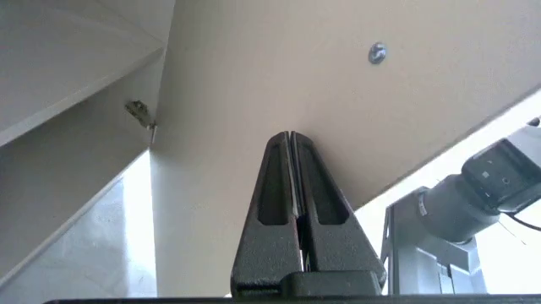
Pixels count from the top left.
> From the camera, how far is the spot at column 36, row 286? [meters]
approximately 0.500 meters
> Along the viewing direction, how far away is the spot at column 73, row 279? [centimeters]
approximately 53.2 centimeters
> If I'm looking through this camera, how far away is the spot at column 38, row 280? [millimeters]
approximately 505 millimeters
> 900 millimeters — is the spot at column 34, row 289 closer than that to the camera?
yes
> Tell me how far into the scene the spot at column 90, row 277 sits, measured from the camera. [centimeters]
approximately 54.9 centimeters
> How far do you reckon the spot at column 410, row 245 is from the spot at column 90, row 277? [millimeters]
approximately 590 millimeters
